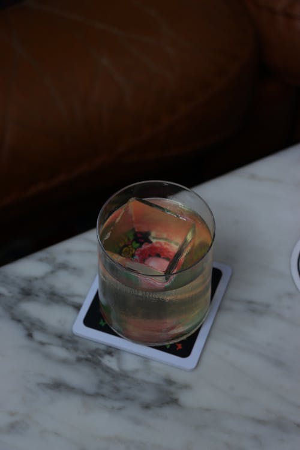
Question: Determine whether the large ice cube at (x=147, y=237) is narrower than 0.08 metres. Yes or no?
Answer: yes

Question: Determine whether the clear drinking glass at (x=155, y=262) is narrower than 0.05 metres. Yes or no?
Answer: no

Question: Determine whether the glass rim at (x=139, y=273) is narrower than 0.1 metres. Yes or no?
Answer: yes

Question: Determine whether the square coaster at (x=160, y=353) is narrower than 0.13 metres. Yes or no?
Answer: yes

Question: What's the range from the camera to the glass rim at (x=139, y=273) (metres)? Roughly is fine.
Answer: 0.59 metres

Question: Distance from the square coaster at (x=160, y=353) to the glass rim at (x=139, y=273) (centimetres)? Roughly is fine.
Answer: 9 centimetres

